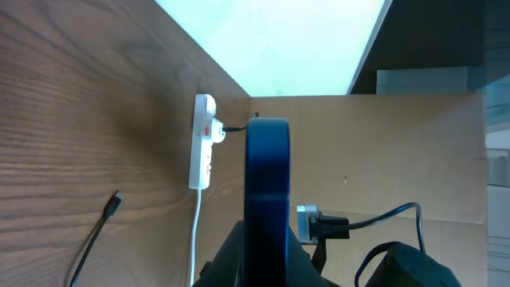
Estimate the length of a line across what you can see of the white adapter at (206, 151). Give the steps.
Actual span ≈ 20.2 cm
Edges: (204, 188), (211, 96)
Span in the image = √((211 - 204)² + (188 - 96)²) = 92 px
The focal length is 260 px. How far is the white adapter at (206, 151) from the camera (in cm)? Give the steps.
Depth = focal length × actual span / span in the image = 260 × 20.2 / 92 = 57.1 cm
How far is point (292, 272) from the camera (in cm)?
6.2
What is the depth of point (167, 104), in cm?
46.0
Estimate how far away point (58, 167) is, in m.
0.27
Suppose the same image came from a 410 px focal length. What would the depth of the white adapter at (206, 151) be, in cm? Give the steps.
Depth = focal length × actual span / span in the image = 410 × 20.2 / 92 = 90.0 cm
